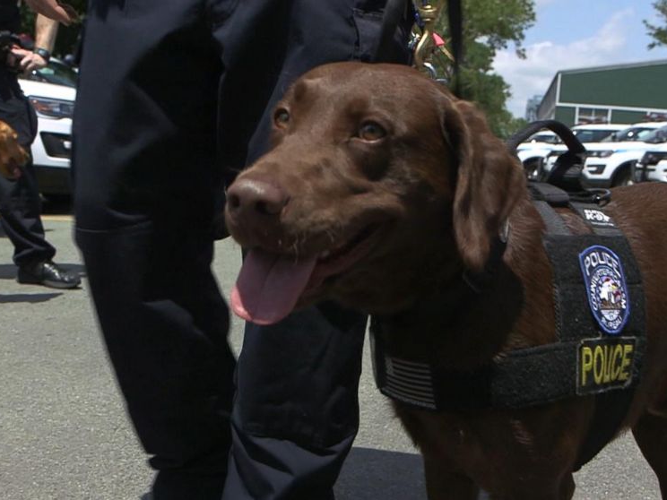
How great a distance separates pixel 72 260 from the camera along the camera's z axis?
728 centimetres

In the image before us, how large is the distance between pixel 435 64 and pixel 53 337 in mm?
2948

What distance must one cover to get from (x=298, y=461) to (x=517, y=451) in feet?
1.62

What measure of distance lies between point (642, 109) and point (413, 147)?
5891cm

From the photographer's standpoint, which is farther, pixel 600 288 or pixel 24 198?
pixel 24 198

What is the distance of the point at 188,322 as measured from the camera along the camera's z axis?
230 centimetres

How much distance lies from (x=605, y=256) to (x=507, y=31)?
51.7m

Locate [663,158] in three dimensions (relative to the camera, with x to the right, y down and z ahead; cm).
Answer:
(583, -162, 1613)

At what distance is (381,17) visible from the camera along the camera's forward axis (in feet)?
6.66

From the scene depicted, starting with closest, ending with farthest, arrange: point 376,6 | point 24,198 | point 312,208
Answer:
1. point 312,208
2. point 376,6
3. point 24,198

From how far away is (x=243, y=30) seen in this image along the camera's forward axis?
198cm

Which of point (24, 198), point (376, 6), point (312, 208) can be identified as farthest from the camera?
point (24, 198)

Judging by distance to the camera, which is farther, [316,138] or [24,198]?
[24,198]

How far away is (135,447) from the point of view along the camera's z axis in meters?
3.41

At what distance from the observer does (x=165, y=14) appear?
203cm

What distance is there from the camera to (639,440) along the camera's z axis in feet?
9.63

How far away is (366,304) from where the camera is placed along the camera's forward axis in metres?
1.95

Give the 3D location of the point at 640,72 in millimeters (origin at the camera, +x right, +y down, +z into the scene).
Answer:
(19252, -11159, 57298)

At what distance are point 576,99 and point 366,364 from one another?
57.5 m

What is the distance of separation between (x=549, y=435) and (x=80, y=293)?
15.5ft

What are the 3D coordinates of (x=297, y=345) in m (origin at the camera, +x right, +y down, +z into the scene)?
(-0.08, 0.22, 2.06)

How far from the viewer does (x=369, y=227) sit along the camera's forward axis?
1.81 metres

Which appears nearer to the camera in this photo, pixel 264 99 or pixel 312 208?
pixel 312 208
